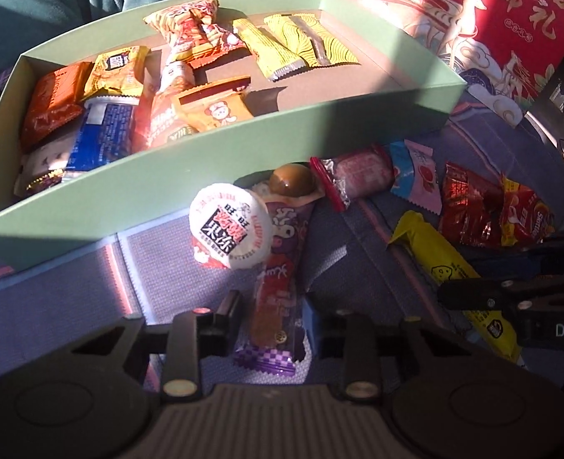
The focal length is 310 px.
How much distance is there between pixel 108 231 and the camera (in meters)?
0.17

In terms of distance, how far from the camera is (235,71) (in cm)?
26.6

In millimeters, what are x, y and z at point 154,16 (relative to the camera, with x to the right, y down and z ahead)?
(-124, -210, 234)

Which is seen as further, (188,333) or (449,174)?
(449,174)

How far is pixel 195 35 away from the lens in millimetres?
234

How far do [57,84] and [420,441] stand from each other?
350 mm

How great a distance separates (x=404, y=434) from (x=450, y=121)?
1.002 ft

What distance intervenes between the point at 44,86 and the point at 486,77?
494 mm

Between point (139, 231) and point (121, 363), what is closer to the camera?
point (121, 363)

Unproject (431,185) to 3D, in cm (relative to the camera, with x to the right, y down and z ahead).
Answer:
(10.5, -3.0, 19.8)

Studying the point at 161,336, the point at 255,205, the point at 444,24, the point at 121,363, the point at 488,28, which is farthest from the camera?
the point at 444,24

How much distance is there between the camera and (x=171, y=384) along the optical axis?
60 millimetres

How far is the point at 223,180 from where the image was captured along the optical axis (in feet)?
0.61

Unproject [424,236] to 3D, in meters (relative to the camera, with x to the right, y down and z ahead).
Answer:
(0.088, 0.004, 0.176)

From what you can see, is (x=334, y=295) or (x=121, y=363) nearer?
(x=121, y=363)

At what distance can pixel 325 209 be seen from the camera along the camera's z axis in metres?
0.20

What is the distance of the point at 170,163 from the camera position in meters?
0.15

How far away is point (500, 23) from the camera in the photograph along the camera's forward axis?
223mm

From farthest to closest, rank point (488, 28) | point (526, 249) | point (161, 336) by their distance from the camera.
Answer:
point (488, 28), point (526, 249), point (161, 336)

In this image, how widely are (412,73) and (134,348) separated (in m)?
0.31

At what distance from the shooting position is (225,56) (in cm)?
27.9

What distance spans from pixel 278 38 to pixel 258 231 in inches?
10.28

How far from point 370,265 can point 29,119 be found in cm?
30.4
